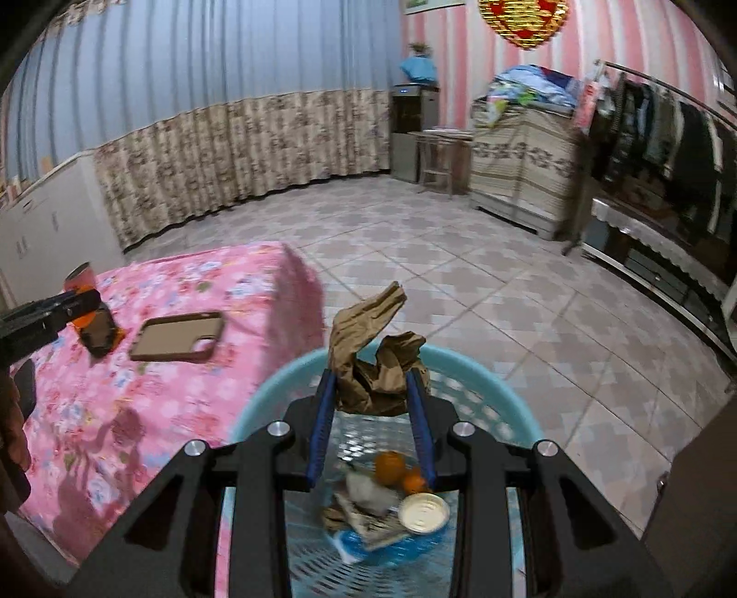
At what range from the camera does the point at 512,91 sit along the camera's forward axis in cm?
127.9

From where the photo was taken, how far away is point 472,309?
1.089m

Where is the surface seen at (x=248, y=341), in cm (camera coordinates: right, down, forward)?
(-14.1, 4.6, 30.8)

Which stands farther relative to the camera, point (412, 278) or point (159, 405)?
point (412, 278)

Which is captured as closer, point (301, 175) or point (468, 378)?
point (468, 378)

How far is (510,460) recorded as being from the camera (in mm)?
64

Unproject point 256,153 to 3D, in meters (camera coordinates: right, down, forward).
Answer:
(-0.990, -1.304, 2.104)

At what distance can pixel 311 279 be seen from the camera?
0.619 metres

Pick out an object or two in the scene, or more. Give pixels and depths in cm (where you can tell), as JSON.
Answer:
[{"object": "crumpled brown paper", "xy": [373, 363]}, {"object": "brown phone case", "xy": [177, 335], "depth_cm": 30.9}]

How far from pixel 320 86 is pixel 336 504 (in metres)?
2.870

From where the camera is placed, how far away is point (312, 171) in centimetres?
251.1

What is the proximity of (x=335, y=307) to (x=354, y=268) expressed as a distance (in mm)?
294

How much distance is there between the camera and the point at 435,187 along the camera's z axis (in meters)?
2.473

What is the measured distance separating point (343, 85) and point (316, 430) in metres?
2.939

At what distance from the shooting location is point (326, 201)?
7.125 feet

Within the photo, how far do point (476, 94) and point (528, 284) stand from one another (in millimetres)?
1911

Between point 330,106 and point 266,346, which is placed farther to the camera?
point 330,106

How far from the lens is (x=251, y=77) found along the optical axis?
166.2 centimetres
